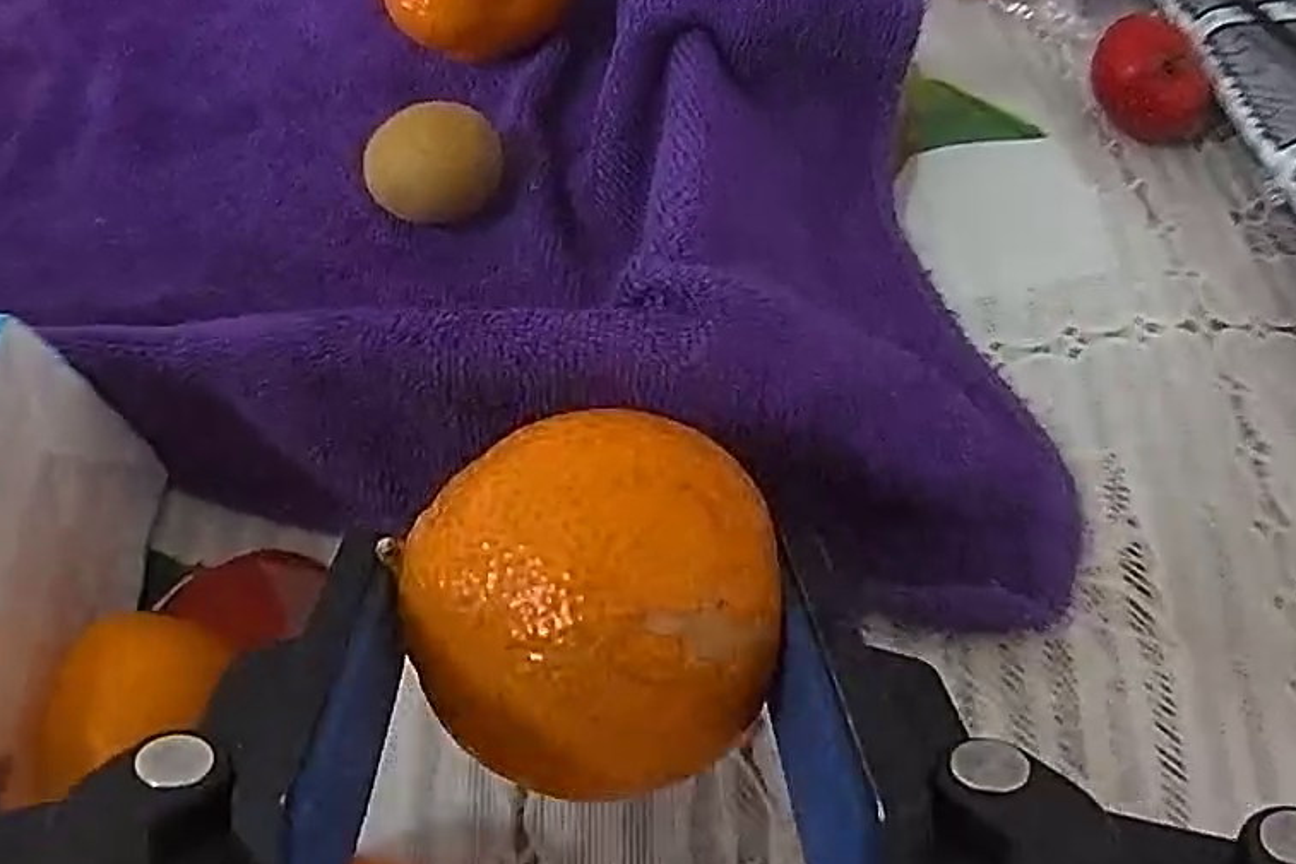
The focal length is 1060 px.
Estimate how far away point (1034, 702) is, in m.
0.136
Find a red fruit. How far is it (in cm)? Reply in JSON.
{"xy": [1156, 93], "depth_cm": 19.4}
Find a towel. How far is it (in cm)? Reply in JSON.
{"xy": [156, 55], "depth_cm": 25.5}
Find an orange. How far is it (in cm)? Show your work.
Position in the image: (594, 572)
Edges: (404, 627), (779, 585)
Size in pixels = sqrt((779 - 404)^2 + (627 - 585)^2) = 377 px
Physical size: about 3.9 cm
Depth = focal length * physical size / size in pixels = 1060 * 3.9 / 377 = 11.0 cm
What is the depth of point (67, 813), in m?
0.067
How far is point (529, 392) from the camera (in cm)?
14.2
